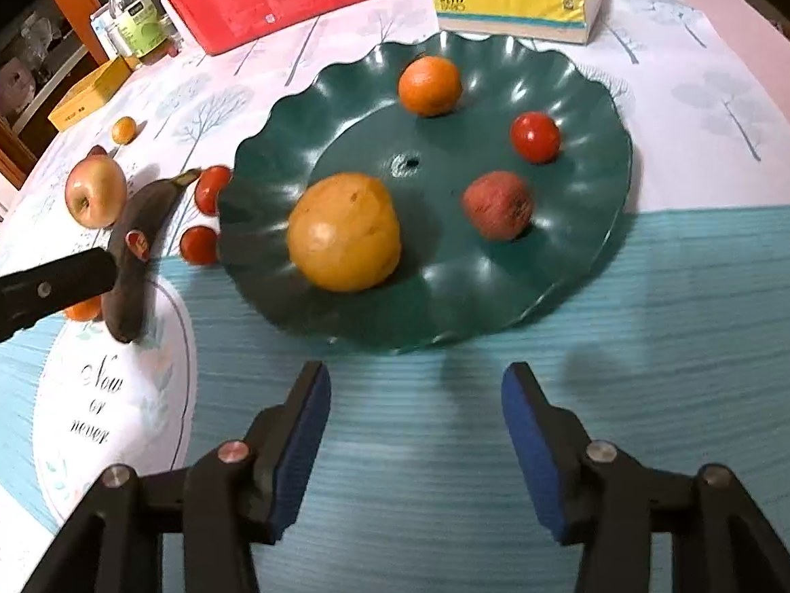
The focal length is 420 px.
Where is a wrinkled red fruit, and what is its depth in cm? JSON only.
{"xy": [499, 204], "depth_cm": 18.1}
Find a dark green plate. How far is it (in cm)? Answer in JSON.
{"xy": [453, 287], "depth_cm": 19.0}
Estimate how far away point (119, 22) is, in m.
0.475
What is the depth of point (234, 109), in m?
0.355
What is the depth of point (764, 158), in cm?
19.1
